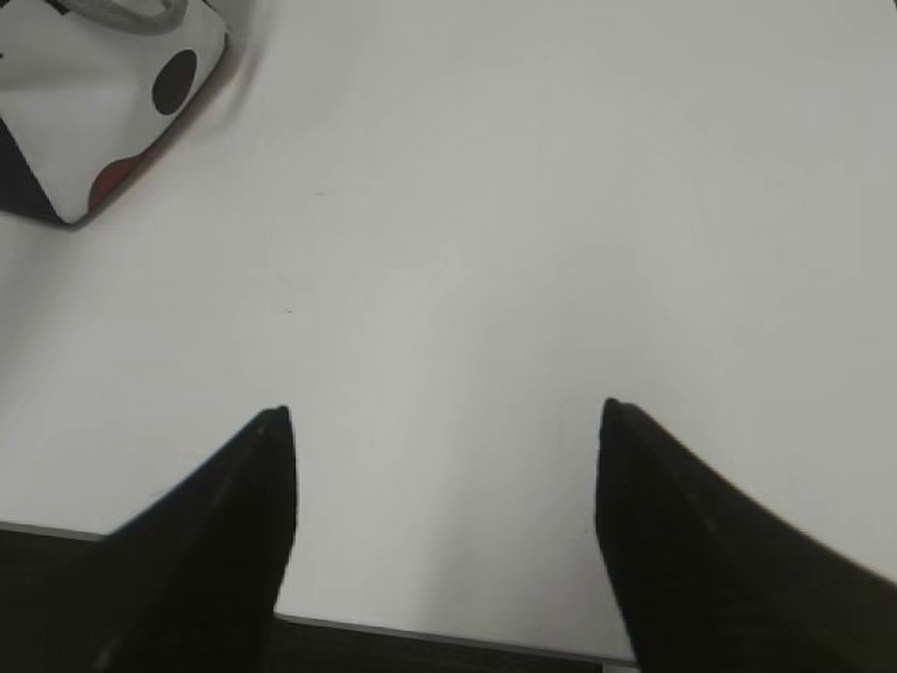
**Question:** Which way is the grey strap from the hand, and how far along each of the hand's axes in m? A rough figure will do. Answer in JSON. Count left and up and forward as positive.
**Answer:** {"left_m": 0.17, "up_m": 0.06, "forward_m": 0.34}

